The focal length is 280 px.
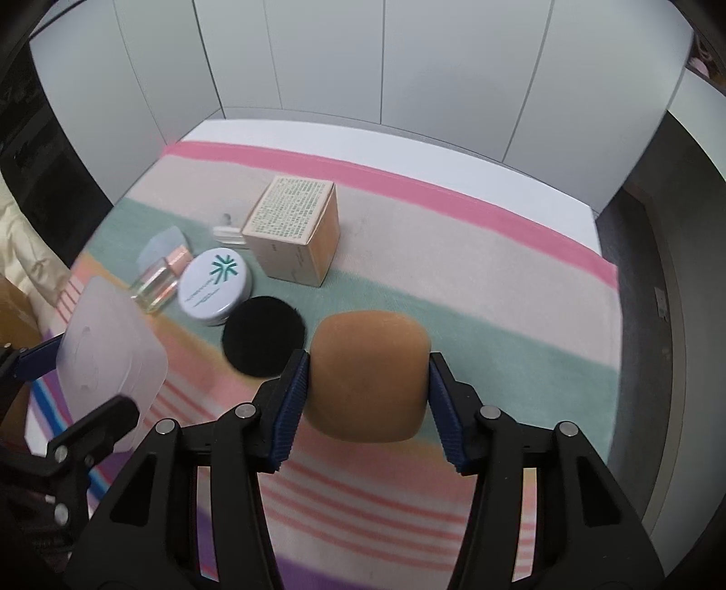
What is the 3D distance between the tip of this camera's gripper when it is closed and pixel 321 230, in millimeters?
74

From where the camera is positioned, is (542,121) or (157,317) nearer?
(157,317)

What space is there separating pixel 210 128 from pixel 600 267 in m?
0.480

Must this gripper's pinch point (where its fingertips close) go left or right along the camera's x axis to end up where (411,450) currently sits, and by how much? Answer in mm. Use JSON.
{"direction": "right", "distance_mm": 25}

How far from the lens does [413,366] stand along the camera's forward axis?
0.343 ft

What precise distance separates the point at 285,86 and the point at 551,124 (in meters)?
0.993

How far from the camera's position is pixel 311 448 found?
0.135m

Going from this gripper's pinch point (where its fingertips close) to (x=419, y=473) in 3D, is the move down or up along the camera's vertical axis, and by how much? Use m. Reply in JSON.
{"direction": "down", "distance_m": 0.068}

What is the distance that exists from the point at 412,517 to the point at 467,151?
3.328 ft

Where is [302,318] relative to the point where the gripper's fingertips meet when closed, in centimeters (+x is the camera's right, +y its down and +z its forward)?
(-3.8, -1.7, 3.3)

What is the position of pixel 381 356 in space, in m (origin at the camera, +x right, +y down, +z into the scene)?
(0.007, 0.028, 0.107)

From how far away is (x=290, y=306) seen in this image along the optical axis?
165mm

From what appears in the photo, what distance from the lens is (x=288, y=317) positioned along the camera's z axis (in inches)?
6.38

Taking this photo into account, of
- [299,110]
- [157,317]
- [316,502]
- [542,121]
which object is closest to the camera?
[316,502]

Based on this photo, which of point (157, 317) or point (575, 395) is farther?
point (157, 317)

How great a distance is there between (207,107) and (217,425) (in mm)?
1522

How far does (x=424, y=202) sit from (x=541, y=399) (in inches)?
6.78

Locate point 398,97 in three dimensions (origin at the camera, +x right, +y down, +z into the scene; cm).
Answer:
(11.5, -63.9, 78.9)

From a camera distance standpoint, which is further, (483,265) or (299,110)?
(299,110)

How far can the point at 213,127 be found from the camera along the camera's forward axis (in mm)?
292

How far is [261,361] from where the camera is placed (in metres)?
0.152

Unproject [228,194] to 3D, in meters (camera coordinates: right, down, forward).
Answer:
(-0.125, -0.084, 0.224)

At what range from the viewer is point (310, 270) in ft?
0.532

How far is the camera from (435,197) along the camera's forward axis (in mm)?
220

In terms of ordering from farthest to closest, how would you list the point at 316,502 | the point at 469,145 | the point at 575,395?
the point at 469,145
the point at 575,395
the point at 316,502

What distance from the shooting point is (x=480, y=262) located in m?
0.190

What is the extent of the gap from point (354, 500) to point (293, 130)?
1.104 feet
